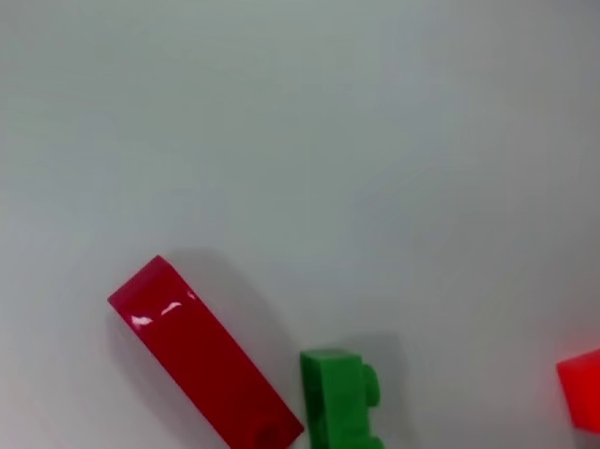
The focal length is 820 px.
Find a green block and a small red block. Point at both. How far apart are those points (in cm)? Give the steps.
Green block: pixel (340, 398), depth ≈ 17.3 cm
Small red block: pixel (588, 388), depth ≈ 18.8 cm
Difference across the image ≈ 5.9 cm
Depth difference = 18.8 - 17.3 = 1.5 cm
Straight-line distance = sqrt(difference across the image^2 + depth difference^2) = sqrt(5.9^2 + 1.5^2) = 6.1 cm
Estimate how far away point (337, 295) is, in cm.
19.0
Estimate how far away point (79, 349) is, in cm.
18.1
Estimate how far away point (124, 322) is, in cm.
18.3
